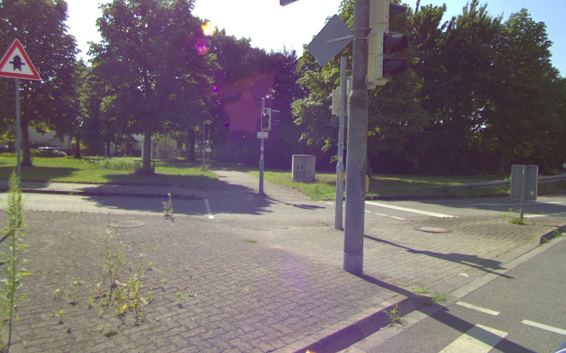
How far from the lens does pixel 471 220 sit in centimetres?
973

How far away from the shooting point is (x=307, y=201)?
45.6ft

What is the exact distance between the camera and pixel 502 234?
8.28 m

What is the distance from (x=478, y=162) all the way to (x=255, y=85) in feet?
66.1

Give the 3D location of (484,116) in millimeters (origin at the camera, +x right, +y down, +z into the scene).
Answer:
(13472, -3942, 28827)

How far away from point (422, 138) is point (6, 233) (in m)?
25.6

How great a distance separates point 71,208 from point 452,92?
25.3 meters

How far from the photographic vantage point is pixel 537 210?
12.4 meters

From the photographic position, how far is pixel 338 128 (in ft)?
65.5

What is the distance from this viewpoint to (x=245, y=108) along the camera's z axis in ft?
116

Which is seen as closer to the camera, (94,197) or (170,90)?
(94,197)

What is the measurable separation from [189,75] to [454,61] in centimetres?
1799

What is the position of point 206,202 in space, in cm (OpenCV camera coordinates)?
(-251, 82, 1291)

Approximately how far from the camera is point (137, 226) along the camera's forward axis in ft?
25.1

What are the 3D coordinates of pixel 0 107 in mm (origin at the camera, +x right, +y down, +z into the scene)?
(-17513, -4090, 22986)

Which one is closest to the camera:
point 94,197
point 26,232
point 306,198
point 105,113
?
point 26,232

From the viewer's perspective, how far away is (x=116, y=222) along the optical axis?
7.93m

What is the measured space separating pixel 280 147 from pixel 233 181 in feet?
76.9

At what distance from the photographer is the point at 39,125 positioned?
28198mm

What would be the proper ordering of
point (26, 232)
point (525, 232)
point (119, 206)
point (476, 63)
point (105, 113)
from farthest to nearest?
point (476, 63)
point (105, 113)
point (119, 206)
point (525, 232)
point (26, 232)

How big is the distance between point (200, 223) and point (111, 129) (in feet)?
48.8

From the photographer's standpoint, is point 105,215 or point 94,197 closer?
point 105,215

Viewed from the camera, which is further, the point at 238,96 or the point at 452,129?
the point at 238,96
